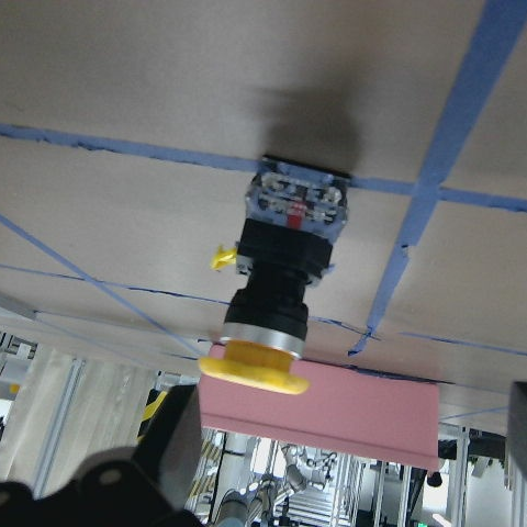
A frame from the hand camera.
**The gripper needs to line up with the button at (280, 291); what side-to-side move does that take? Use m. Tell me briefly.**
Best guess: 0.024 metres left.

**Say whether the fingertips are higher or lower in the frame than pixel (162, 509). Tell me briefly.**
In the frame, the fingertips appear higher than pixel (162, 509).

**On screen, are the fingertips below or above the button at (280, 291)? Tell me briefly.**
The fingertips appear below the button at (280, 291) in the picture.

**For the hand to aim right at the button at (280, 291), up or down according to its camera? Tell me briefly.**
Should be up.

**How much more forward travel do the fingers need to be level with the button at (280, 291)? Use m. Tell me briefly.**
Close to 0.021 metres.

